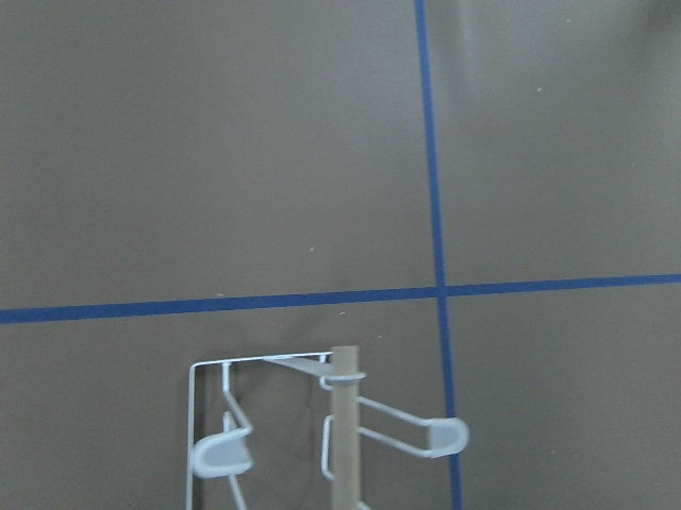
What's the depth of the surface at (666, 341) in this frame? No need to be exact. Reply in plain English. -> I'd say 22 inches.
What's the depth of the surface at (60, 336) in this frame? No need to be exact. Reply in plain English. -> I'd say 14 inches.
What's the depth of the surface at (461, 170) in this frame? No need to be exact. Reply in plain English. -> I'd say 19 inches.
